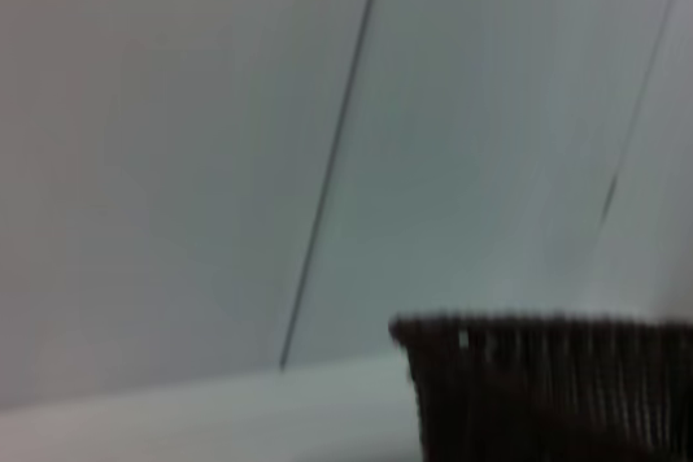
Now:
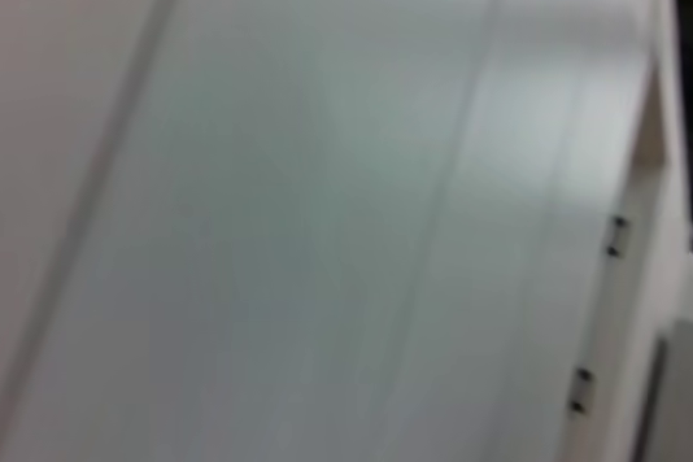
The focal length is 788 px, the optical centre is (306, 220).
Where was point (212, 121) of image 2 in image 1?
out of view
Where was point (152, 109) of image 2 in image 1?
out of view
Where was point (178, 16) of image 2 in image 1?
out of view
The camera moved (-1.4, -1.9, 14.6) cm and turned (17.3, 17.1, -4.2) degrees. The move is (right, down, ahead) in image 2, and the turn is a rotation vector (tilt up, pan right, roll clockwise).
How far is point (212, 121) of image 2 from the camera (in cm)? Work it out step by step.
Match in image 1: out of view, so can't triangulate
Depth ≈ 26.5 cm
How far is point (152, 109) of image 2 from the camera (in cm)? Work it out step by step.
Match in image 1: out of view, so can't triangulate
Depth ≈ 24.2 cm
